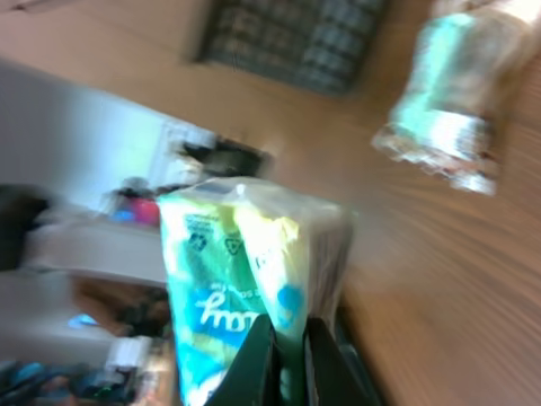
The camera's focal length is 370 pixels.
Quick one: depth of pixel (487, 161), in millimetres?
315 mm.
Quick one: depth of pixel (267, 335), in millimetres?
82 mm.
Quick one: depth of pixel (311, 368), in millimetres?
69 mm.
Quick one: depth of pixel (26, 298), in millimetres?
3739 mm.
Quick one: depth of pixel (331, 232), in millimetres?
94 mm.
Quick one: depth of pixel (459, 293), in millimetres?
315 mm.
